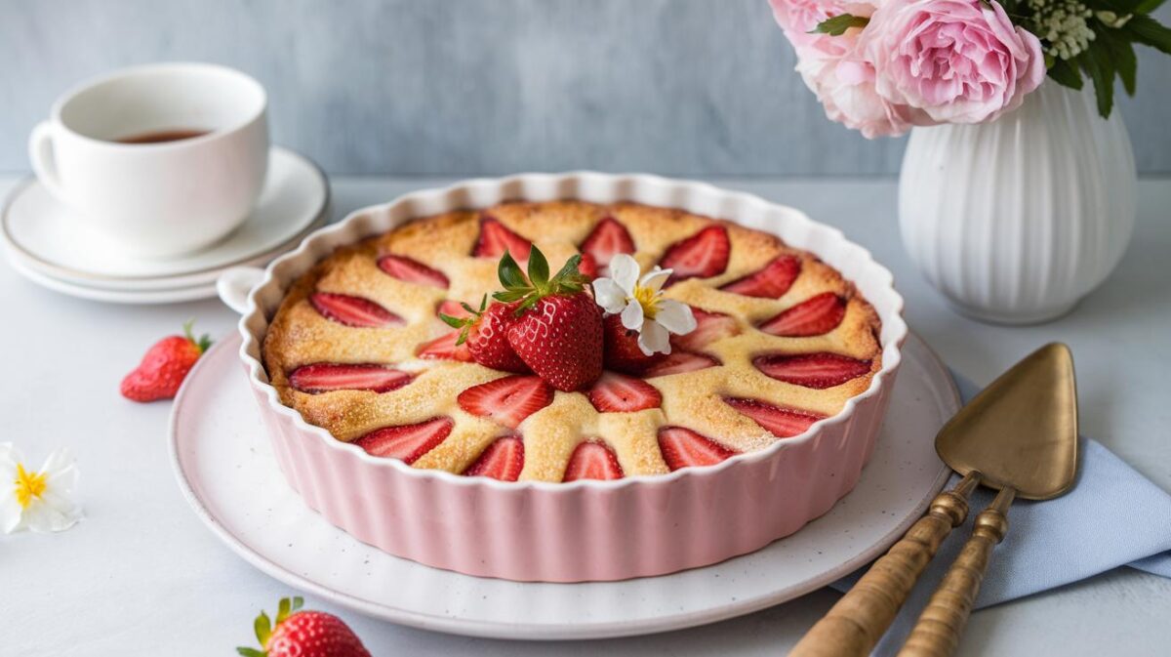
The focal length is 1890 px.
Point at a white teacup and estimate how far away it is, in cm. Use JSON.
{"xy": [158, 171], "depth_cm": 87.9}
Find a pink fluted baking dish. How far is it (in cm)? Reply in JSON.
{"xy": [575, 510], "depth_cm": 67.4}
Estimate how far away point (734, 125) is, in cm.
101.0
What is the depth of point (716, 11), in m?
0.967
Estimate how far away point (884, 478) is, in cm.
74.3
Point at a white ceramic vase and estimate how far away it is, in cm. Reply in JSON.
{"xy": [1020, 205], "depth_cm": 82.8}
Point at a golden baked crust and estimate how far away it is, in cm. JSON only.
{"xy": [563, 411], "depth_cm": 72.7}
